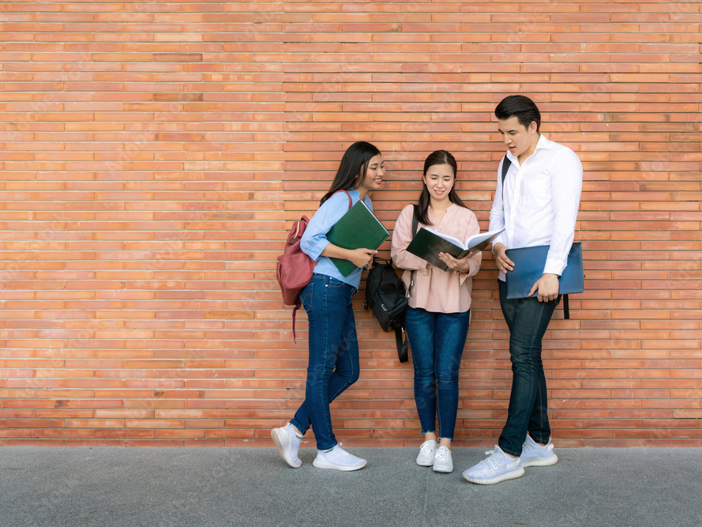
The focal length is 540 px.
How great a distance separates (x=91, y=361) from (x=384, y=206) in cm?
252

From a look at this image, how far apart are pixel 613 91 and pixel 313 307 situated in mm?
2776

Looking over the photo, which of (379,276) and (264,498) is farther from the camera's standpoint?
(379,276)

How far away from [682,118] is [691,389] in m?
2.03

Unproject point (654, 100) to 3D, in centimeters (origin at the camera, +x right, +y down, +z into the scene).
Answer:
(229, -123, 401)

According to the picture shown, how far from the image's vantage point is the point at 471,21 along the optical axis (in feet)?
13.2

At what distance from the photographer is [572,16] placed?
13.1 ft

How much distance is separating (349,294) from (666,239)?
8.03ft

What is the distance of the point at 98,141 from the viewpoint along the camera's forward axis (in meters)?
4.12

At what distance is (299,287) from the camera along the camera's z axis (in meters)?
3.54

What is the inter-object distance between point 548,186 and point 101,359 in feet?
11.3

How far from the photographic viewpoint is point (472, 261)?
355cm

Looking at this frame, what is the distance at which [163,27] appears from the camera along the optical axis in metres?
4.10

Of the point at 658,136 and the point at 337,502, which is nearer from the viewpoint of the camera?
the point at 337,502

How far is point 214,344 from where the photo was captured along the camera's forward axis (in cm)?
410

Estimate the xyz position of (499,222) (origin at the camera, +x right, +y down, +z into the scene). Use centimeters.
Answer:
(102, -28, 365)

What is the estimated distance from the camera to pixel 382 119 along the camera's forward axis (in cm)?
406

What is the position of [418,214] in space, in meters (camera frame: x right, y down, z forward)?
(0.47, -0.34, 3.72)

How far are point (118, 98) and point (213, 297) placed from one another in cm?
168

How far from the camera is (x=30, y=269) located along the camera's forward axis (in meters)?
4.11
